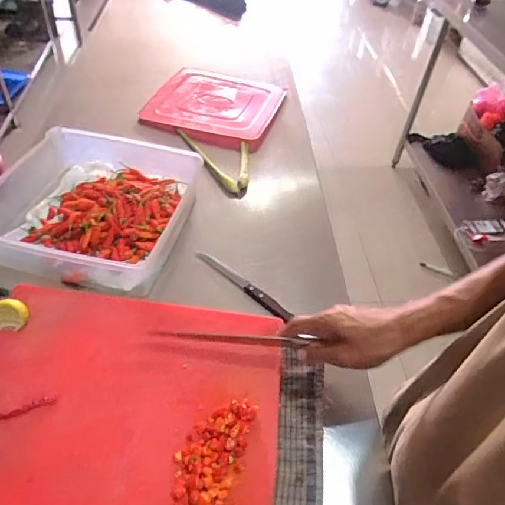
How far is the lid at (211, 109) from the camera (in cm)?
109.1
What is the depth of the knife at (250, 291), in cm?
70.1
